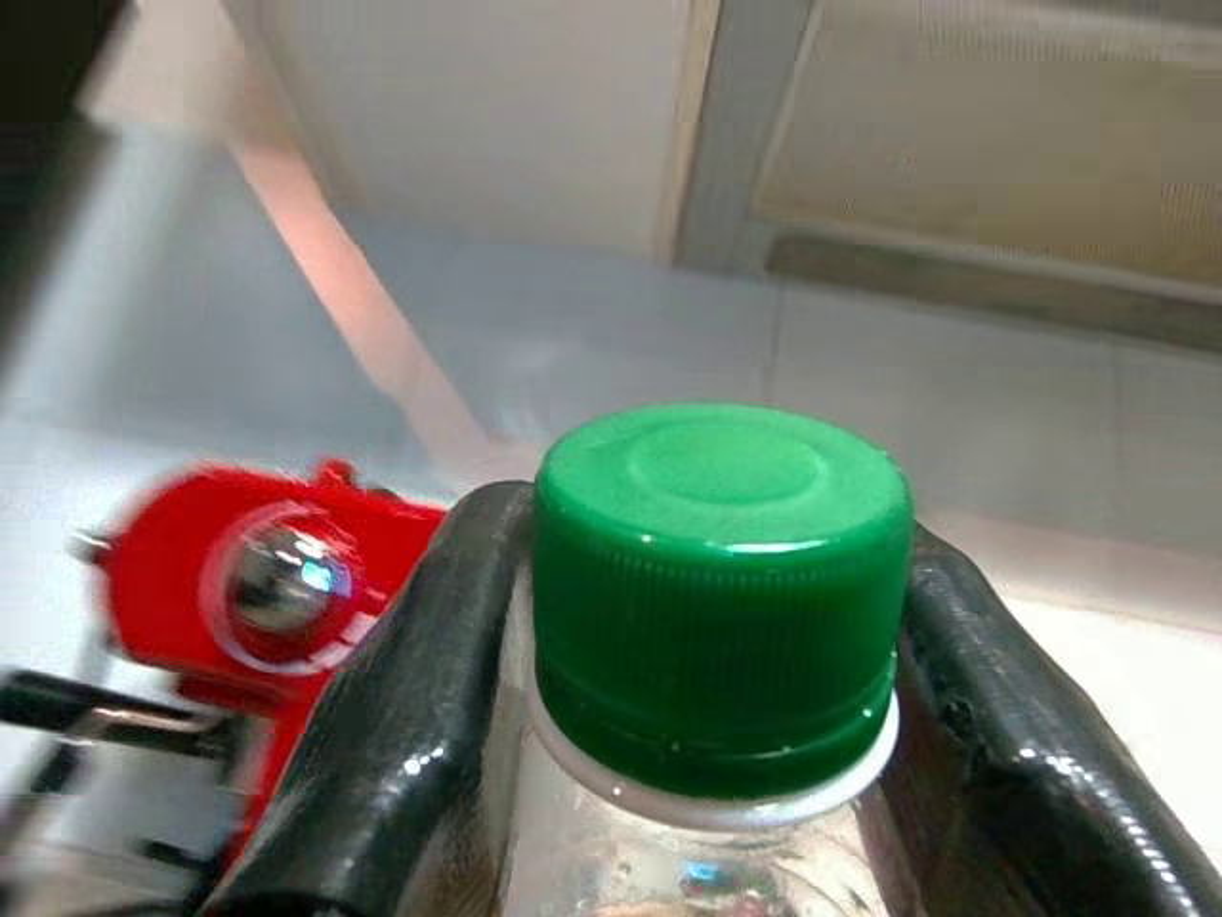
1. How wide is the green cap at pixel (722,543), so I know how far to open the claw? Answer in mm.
29 mm
